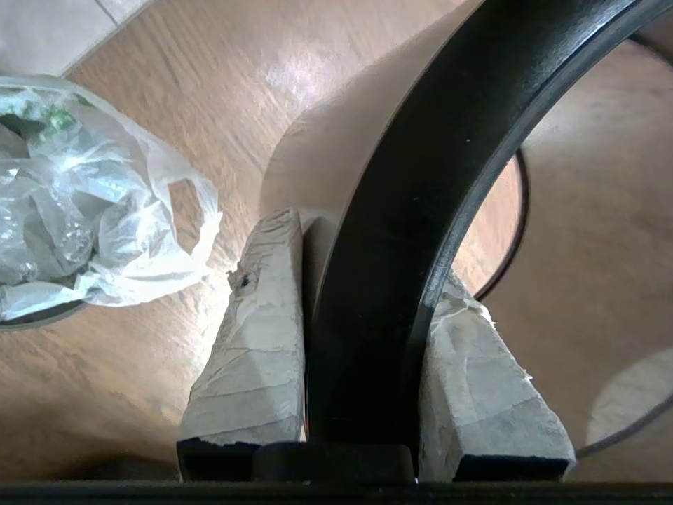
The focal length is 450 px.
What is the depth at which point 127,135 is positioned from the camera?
388 mm

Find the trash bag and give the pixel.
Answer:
[12, 203]

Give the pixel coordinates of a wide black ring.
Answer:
(420, 140)

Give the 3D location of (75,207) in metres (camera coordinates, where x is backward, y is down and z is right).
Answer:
(-0.377, -0.039, -0.227)

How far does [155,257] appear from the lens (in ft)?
1.352

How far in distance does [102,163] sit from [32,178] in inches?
2.26

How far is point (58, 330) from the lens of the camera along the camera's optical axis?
2.189 feet

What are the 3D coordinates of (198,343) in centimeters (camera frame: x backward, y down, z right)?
(-80.9, 16.6, -25.3)

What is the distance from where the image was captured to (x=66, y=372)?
691mm

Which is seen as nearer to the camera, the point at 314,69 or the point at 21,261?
the point at 21,261

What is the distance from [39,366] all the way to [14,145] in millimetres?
448

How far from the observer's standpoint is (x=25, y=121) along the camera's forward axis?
355 mm

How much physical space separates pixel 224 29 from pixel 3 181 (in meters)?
0.500

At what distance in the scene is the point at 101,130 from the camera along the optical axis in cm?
37.6

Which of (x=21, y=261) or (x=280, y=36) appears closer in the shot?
(x=21, y=261)

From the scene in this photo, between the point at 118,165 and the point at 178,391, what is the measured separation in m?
0.549

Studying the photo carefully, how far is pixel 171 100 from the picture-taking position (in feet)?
2.319

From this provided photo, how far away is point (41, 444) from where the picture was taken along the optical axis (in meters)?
0.690

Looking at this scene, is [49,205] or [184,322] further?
[184,322]
